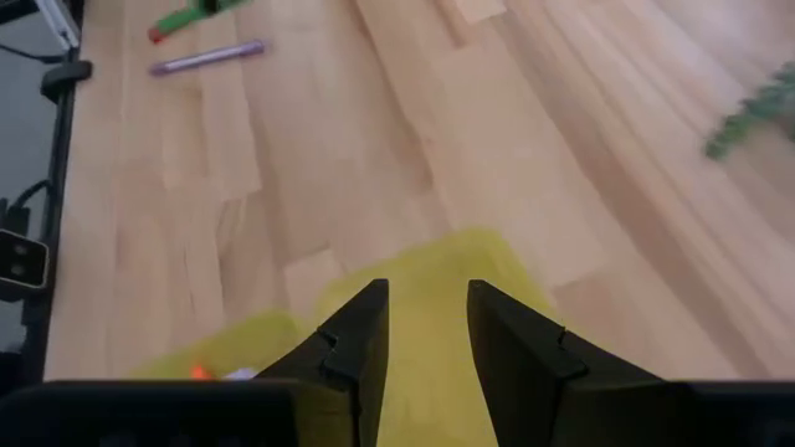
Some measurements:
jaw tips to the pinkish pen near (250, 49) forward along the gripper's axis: 375 mm
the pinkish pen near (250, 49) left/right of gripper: Left
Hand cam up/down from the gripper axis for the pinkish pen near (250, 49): Up
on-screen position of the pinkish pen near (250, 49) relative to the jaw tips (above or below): Above
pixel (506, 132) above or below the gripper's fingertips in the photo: Above
